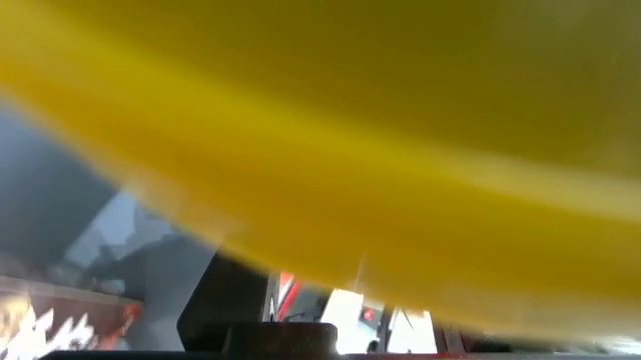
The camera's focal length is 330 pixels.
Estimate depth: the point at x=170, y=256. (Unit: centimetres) 24.8 cm
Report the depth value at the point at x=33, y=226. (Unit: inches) 9.4 in
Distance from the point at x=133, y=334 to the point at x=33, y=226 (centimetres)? 11.1 cm
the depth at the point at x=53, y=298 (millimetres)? 138 mm
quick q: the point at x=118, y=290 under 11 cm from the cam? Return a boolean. False
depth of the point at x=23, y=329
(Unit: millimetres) 128 mm
